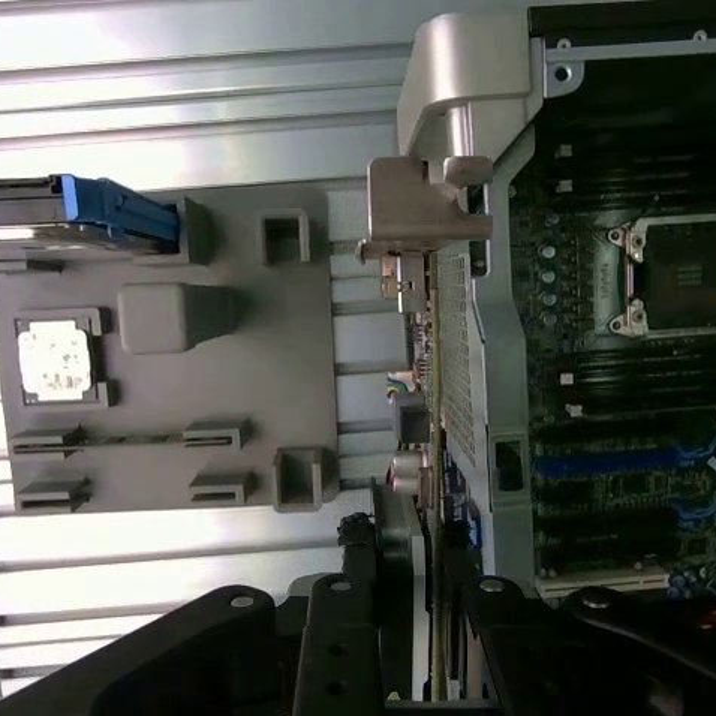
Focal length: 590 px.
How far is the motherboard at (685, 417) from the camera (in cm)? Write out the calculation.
Real size ≈ 30.6 cm
Edge pixels: (679, 126), (689, 595)
Apparent size = √((689 − 679)² + (595 − 126)²) = 469 px
Depth = focal length × real size ÷ apparent size = 590 × 30.6 ÷ 469 = 38.5 cm
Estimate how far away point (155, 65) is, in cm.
36.5
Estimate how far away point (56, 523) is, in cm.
40.3
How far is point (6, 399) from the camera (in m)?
0.382
